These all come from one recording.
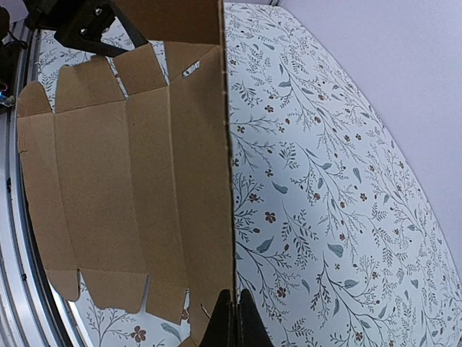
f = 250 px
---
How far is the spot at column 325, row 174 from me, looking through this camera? 40.0 centimetres
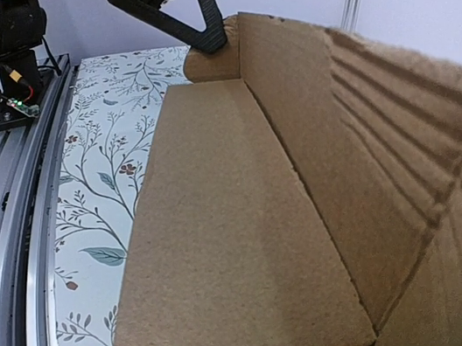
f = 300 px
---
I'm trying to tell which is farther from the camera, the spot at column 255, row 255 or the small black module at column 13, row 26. the small black module at column 13, row 26
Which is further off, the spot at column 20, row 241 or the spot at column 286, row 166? the spot at column 20, row 241
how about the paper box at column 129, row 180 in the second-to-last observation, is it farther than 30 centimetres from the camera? no
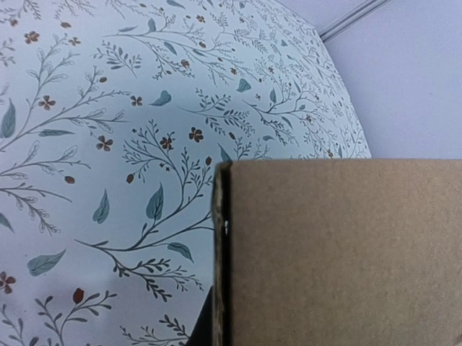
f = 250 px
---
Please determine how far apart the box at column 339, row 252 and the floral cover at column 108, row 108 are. 20.8 centimetres
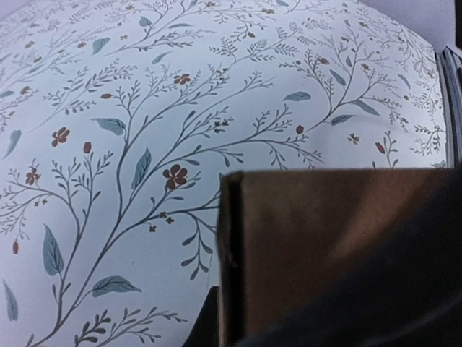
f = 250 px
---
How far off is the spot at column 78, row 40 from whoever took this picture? 21.5 centimetres
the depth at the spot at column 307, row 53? 22.5 centimetres
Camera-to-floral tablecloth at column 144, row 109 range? 16.7 centimetres
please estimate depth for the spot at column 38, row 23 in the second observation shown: 30.7 centimetres
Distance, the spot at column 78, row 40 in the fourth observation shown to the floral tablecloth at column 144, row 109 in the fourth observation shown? 15.5 centimetres
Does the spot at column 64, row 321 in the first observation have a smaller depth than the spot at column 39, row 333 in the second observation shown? no
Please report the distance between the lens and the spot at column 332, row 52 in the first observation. 60.9 centimetres
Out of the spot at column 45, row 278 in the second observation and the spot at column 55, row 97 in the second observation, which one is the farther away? the spot at column 55, row 97 in the second observation
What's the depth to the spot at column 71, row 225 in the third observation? 14.9 centimetres
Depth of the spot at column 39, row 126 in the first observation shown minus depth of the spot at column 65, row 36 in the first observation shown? 4.1 centimetres
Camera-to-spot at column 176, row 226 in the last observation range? 12.8 centimetres
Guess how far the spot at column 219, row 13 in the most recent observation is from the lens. 25.5 centimetres
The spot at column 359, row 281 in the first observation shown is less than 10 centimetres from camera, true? no
